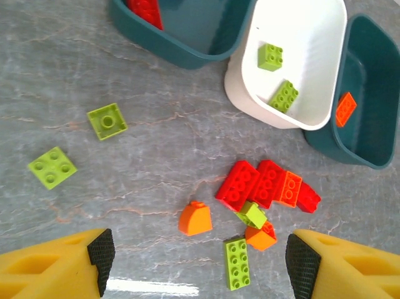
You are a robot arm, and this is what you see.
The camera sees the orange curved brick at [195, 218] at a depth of 287 millimetres.
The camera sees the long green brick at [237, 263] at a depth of 328 millimetres.
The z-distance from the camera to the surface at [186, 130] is 326 millimetres.
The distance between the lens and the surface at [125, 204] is 286 millimetres.
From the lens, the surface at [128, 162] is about 291 millimetres away.
